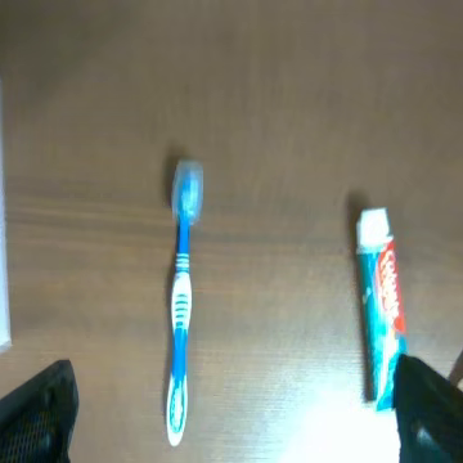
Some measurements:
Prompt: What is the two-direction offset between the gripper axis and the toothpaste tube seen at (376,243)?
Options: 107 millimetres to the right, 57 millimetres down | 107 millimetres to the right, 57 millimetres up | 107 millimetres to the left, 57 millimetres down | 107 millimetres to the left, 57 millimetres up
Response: 107 millimetres to the right, 57 millimetres down

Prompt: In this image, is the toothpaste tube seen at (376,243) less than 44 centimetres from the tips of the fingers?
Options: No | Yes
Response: Yes

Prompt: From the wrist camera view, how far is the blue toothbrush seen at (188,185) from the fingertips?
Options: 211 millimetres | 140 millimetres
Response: 211 millimetres

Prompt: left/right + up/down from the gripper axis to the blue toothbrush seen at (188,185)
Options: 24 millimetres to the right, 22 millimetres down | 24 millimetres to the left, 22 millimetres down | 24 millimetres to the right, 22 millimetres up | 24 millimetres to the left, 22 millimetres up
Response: 24 millimetres to the left, 22 millimetres down

